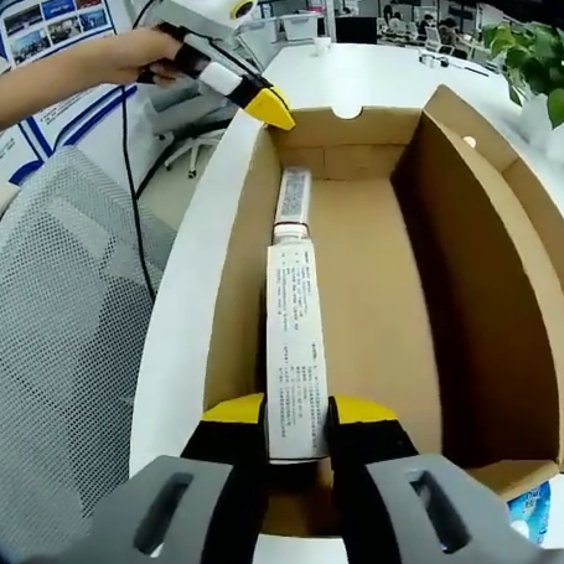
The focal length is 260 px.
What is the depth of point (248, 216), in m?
0.161
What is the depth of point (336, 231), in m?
0.233
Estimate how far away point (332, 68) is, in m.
0.580
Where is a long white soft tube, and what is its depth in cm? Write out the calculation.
Location: (293, 200)
Edges: (277, 204), (309, 206)
Size in the image = √((309 - 277)² + (206 - 204)²) = 32 px
Actual size ≈ 2.8 cm
Distance from the camera = focal length · actual size / size in the image = 260 · 2.8 / 32 = 22.8 cm
